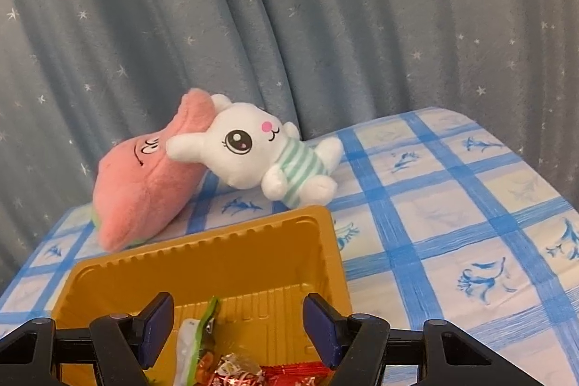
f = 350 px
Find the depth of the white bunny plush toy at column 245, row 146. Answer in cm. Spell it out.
thirty-six centimetres
